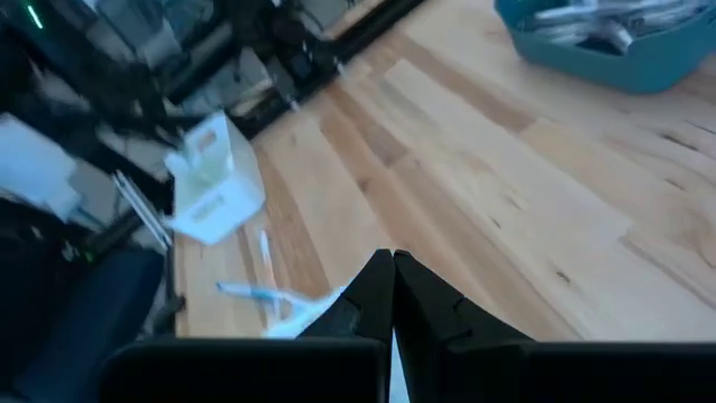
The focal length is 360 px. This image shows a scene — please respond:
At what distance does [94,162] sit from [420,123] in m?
0.538

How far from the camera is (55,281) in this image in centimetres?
71.6

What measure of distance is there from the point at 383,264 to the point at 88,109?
2.148ft

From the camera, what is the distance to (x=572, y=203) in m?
0.329

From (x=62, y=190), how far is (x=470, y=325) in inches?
63.41

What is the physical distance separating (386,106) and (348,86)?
11.4 cm

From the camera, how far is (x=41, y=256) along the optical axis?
0.691 meters

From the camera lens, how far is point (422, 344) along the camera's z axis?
0.072 metres

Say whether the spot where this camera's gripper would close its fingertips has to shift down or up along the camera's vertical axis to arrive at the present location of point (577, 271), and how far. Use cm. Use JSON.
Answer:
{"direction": "down", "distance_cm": 3.7}

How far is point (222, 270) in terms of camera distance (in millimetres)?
520

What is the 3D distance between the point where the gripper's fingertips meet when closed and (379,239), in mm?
306

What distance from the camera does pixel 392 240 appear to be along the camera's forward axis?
40.5 centimetres

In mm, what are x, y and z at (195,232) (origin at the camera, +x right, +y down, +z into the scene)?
(-241, 41, 532)

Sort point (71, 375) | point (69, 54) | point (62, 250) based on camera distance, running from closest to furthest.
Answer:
point (69, 54) → point (62, 250) → point (71, 375)

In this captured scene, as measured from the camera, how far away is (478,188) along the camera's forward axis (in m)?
0.387

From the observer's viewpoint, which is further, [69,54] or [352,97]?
[352,97]

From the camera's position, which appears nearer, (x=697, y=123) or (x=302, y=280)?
(x=697, y=123)

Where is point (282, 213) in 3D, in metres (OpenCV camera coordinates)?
(-0.110, 0.013, 0.524)

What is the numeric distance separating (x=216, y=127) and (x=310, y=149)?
0.184m

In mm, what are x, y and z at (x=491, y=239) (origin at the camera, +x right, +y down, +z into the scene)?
(128, 33, 348)

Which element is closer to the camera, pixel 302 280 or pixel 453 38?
pixel 302 280

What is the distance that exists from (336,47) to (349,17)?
12.7cm

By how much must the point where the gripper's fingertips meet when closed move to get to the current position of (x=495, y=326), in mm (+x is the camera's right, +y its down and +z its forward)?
(13, 3, -47)

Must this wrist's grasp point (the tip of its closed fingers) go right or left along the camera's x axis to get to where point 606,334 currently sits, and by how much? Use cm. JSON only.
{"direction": "right", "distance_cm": 17.2}

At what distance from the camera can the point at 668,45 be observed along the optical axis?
0.975 ft

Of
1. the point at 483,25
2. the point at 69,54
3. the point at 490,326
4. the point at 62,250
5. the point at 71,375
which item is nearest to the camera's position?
the point at 490,326

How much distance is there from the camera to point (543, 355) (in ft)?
0.114
